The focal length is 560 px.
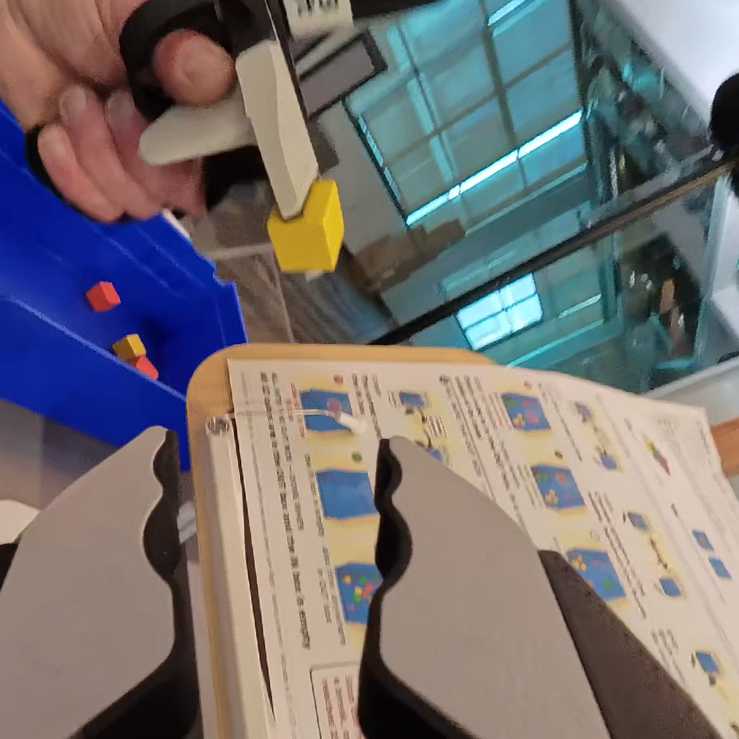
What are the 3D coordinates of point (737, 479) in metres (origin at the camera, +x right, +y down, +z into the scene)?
(2.121, 0.704, 3.672)

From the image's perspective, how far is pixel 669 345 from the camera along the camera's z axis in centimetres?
526.0

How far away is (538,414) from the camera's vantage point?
1.339ft

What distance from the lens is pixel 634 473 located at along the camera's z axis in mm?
424

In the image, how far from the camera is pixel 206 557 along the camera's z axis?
0.849 feet

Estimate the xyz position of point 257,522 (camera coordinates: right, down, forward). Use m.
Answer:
(-0.060, 0.081, 0.281)

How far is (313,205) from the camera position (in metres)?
0.20

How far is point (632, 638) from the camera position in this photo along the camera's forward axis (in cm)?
7.9

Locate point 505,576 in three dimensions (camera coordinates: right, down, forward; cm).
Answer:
(2.1, 3.3, 8.7)

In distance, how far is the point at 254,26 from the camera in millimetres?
207

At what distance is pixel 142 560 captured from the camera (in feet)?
0.26

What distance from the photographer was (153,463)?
10.6 cm
